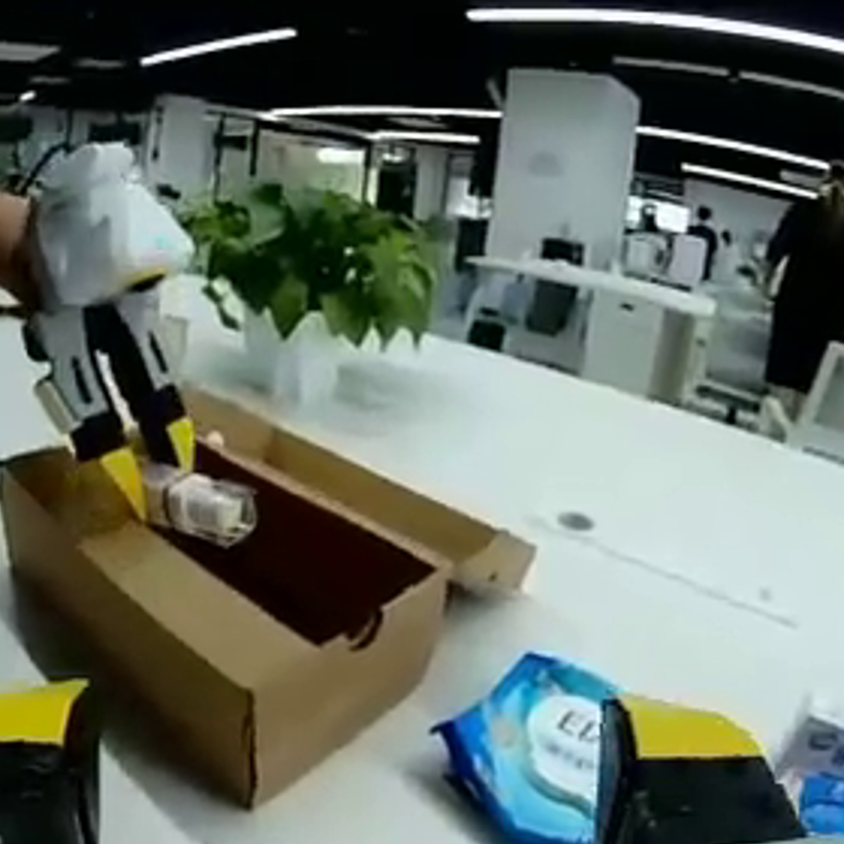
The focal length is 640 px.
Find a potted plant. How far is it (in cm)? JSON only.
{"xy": [327, 272], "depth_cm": 80.3}
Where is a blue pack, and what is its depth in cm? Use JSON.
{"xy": [519, 749], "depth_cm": 29.5}
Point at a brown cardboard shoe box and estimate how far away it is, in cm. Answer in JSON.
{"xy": [266, 649], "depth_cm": 39.7}
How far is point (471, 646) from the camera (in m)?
0.42
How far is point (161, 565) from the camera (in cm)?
47.4
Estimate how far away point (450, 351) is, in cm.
127.2
